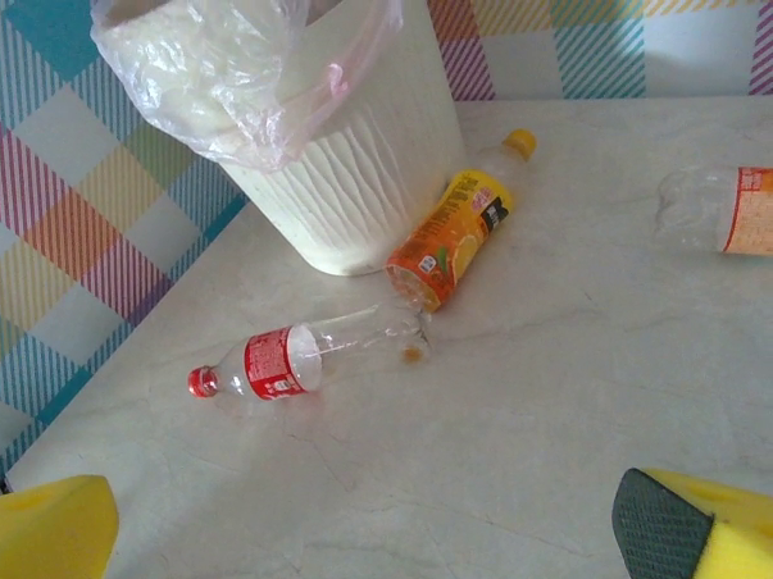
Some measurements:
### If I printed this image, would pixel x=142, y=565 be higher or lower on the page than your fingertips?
Pixel x=142, y=565 is lower in the image.

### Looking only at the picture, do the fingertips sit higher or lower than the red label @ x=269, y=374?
In the picture, the fingertips appear lower than the red label @ x=269, y=374.

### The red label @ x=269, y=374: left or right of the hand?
left

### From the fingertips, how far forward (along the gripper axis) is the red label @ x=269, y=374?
The red label @ x=269, y=374 is 0.297 m ahead.

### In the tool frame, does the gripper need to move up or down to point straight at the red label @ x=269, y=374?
You'd move down.

